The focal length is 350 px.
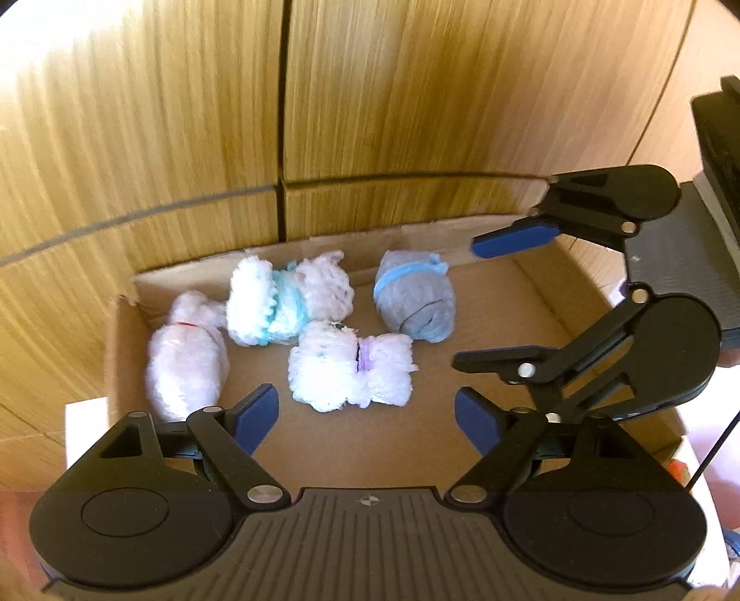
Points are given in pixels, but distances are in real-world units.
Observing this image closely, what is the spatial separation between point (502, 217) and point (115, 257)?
1.243 ft

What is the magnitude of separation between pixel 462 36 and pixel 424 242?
0.600 feet

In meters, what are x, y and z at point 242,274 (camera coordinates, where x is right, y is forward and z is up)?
(-0.092, 0.233, 0.026)

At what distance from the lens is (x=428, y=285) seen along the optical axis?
24.0 cm

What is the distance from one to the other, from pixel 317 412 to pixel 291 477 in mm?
48

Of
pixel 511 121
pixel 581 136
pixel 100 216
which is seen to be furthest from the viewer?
pixel 581 136

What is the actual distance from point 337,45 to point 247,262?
16.4 cm

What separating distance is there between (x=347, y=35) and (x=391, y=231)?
0.541 feet

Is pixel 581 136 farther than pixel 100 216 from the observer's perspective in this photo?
Yes

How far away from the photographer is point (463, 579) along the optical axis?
3.7 centimetres

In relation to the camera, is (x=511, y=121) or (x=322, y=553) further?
(x=511, y=121)

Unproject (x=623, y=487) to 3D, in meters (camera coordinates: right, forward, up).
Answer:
(0.053, 0.051, -0.037)

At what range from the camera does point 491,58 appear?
203 mm

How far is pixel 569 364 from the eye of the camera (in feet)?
0.44

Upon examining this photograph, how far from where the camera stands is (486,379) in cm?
25.3

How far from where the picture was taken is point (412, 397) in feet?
0.77

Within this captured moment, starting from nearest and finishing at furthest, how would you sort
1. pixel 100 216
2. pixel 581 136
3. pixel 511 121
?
pixel 100 216 < pixel 511 121 < pixel 581 136

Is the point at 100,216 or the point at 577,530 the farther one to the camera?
the point at 100,216

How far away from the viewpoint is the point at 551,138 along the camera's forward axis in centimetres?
29.3

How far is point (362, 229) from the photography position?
0.995ft

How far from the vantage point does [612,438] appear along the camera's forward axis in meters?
0.07

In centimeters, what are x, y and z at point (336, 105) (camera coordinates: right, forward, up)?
(-2.4, 20.4, 14.0)

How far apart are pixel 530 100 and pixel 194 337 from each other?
0.34 m
